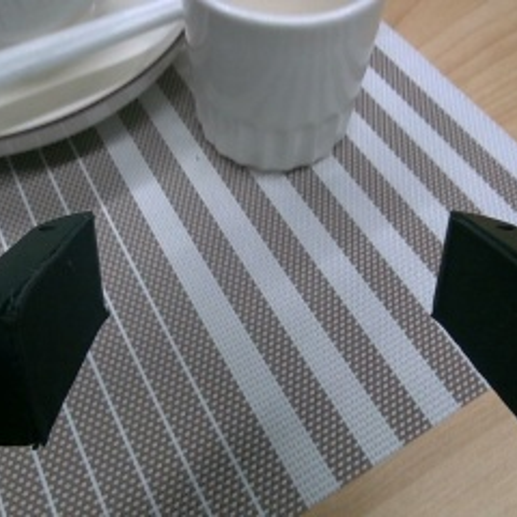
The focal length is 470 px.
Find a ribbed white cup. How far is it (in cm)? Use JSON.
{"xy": [281, 74], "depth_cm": 14.2}
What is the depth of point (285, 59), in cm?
13.6
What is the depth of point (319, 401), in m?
0.146
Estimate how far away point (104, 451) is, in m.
0.139
